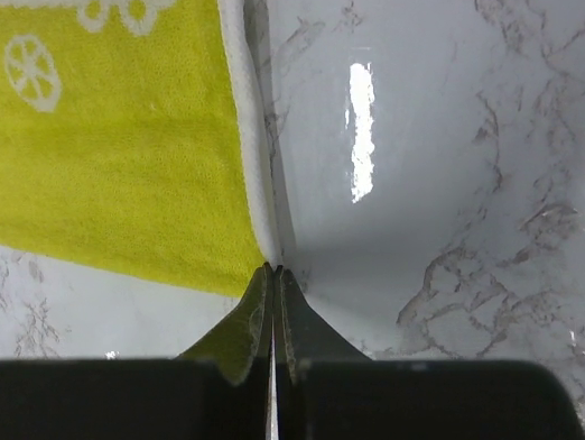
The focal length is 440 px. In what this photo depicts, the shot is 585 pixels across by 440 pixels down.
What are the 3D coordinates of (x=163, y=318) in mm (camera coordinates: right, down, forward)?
(-59, 44, 197)

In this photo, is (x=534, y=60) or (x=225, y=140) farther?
(x=225, y=140)

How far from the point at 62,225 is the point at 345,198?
5.57 inches

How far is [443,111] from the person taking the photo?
110mm

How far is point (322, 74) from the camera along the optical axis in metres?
0.12

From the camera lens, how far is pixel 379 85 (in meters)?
0.12

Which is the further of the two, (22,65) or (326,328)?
(22,65)

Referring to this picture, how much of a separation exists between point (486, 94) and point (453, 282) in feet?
0.17

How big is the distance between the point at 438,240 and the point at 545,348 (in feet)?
0.13

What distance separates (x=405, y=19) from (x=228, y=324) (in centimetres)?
8.4

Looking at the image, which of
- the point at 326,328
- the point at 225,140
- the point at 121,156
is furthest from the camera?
the point at 121,156

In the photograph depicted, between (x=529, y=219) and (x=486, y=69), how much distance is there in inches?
1.50

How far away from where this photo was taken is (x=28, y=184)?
0.663 feet

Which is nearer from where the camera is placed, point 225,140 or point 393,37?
point 393,37

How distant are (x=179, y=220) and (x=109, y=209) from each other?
38 mm

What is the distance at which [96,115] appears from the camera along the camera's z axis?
16.5cm

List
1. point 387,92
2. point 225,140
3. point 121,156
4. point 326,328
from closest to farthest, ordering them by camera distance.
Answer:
1. point 326,328
2. point 387,92
3. point 225,140
4. point 121,156

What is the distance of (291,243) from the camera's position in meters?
0.15

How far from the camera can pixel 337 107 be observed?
12.3 cm

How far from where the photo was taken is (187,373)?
3.3 cm

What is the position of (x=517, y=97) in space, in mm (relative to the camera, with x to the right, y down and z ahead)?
(52, -28, 102)

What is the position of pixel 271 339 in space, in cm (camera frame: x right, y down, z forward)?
(-0.4, 2.5, 9.0)

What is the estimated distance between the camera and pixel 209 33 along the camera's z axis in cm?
13.0
